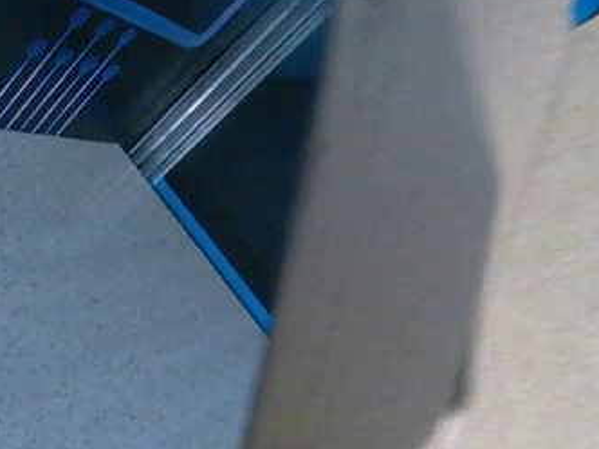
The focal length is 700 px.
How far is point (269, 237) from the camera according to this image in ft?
2.71

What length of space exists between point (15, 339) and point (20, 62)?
242 mm

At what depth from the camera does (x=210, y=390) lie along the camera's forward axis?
584 millimetres

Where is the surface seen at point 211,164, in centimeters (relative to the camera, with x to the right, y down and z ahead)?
(-10.5, -7.0, 84.3)

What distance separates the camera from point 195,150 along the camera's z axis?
848mm

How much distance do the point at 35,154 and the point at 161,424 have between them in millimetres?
282

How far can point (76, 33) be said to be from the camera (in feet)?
1.91

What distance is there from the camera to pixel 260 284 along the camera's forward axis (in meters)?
0.83

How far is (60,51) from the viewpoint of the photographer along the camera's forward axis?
1.922 ft

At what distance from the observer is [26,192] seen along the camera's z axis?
0.57m

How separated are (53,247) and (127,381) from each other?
0.416 feet

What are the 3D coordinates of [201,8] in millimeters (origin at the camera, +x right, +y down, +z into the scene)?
(-95, -206, 689)

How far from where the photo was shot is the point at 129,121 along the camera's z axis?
2.535 ft

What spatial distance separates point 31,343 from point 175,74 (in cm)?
40.2

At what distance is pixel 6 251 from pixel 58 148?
20.2cm

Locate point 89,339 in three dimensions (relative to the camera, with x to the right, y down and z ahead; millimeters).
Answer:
(-153, 84, 497)

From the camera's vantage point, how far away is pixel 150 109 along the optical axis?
0.79 metres

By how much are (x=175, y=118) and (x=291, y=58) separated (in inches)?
5.78
